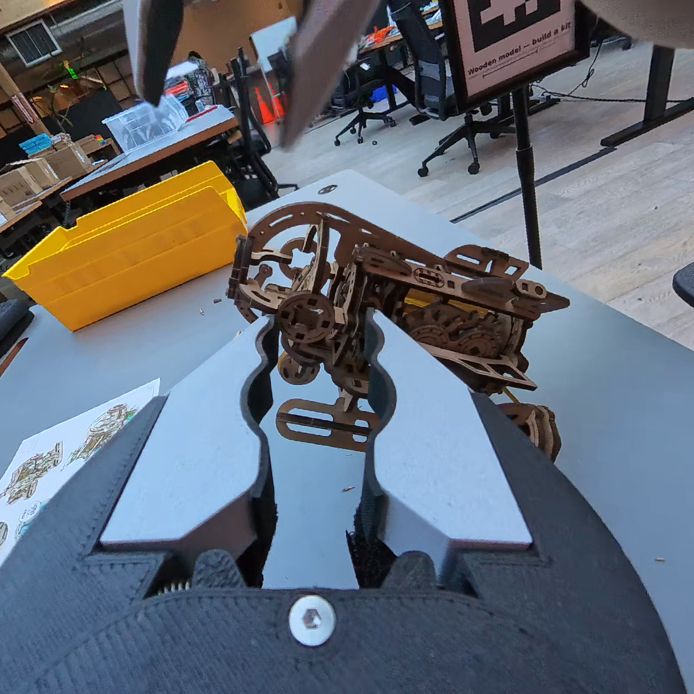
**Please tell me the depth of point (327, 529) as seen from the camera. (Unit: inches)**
~7.8 inches

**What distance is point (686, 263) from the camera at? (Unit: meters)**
~1.326 meters

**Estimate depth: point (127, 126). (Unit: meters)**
~2.017 meters

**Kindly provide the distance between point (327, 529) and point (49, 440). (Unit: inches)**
~11.5 inches

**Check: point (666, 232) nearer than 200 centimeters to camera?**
yes

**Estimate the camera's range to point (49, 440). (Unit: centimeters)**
~33.2 centimeters

